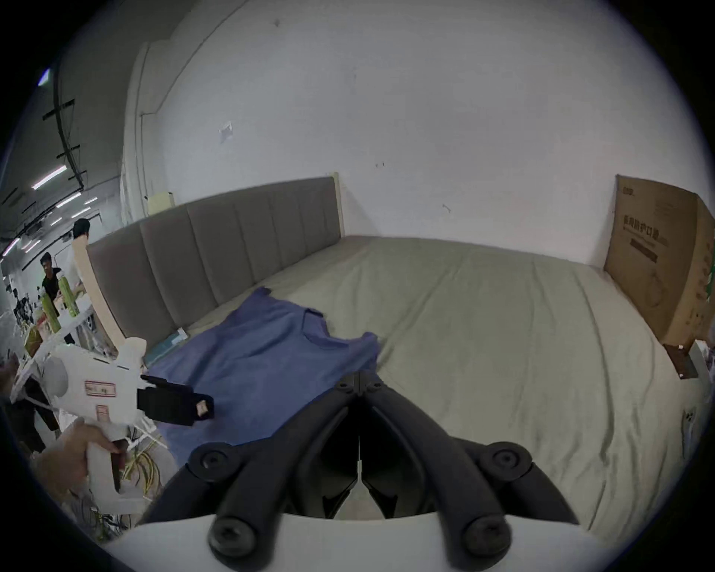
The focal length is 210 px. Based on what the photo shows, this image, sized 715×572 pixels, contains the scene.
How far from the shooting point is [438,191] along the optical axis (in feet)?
2.924

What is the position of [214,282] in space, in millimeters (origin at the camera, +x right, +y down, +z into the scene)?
(-453, -11, 574)

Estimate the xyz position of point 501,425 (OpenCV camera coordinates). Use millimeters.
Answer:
(204, 198, 213)

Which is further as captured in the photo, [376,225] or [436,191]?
[376,225]

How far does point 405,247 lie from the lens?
91.4cm

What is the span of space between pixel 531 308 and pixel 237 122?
2.139 metres

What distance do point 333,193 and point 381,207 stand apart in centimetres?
26.8

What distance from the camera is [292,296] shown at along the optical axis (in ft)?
1.995

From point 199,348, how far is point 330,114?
4.056 feet

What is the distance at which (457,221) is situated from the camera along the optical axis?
91.1 centimetres

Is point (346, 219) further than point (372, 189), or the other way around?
point (346, 219)

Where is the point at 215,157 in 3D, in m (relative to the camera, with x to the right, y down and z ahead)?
(-1.372, -1.242, 1.482)

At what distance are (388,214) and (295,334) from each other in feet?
2.747

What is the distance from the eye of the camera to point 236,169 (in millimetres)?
1419

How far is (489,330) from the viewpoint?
393mm

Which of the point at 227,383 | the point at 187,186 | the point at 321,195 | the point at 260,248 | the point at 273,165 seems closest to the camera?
the point at 227,383

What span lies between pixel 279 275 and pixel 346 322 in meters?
0.418

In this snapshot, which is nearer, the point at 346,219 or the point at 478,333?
the point at 478,333

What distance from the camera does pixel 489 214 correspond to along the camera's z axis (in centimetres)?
82.0

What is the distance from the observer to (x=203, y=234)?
0.515 metres

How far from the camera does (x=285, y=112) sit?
3.310 feet

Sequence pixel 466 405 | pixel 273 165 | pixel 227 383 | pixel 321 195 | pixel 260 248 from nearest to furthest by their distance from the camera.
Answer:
pixel 466 405 → pixel 227 383 → pixel 260 248 → pixel 321 195 → pixel 273 165

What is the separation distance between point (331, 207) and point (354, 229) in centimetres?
19.9
